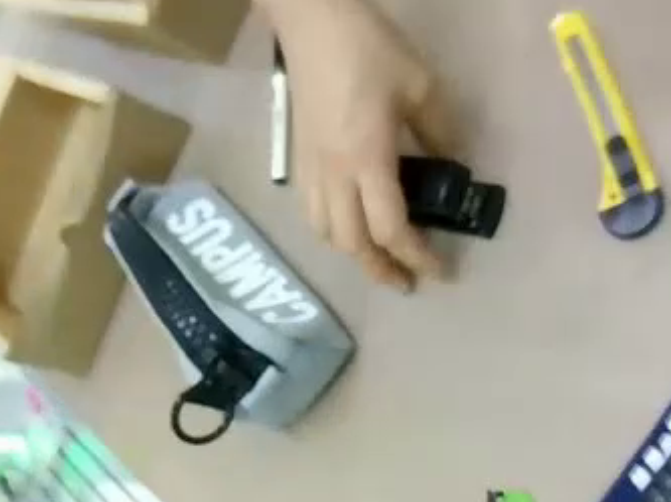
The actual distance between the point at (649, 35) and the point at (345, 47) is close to 18 cm.
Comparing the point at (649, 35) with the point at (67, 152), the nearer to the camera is the point at (649, 35).
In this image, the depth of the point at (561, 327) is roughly 39 cm.
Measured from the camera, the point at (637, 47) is 41 cm away.
